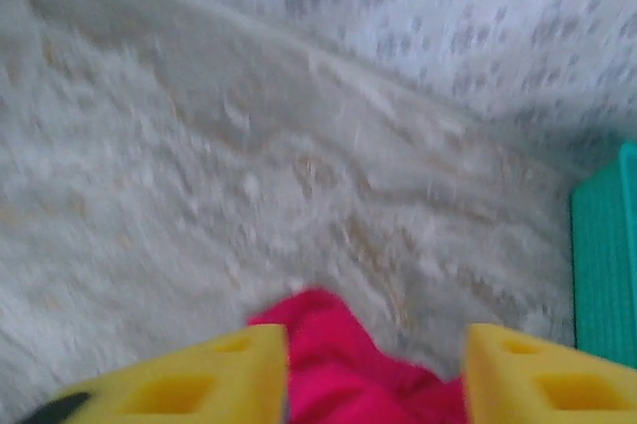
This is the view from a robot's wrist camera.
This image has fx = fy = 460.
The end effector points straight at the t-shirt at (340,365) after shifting 26 millimeters to the left and 231 millimeters down.
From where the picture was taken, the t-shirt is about 377 millimeters away.
